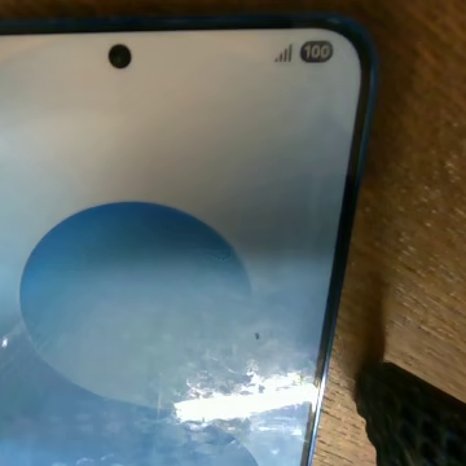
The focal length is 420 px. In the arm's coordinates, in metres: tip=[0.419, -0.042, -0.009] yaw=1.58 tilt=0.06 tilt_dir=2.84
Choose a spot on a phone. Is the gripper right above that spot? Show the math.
Phone: pixel (128, 150)
Going straight down, the gripper lands at: (173, 382)
Offset right in the picture ≈ -0.008 m
Offset up in the picture ≈ 0.054 m
Picture right, in the arm's axes = (cos(yaw), sin(yaw)) = (cos(1.58), sin(1.58)) = (-0.009, 1.000)
Picture up, in the arm's axes = (-sin(yaw), cos(yaw)) = (-1.000, -0.009)
Move = offset right × picture right + offset up × picture up = -0.008 × (-0.009, 1.000) + 0.054 × (-1.000, -0.009) = (-0.054, -0.008) m
Target = tip + move = (0.419, -0.042) + (-0.054, -0.008) = (0.365, -0.050) m
Distance to move = √((-0.054)² + (-0.008)²) = 0.055 m
Lined up (within 0.02 m)? 0.055 ≥ 0.02, so no
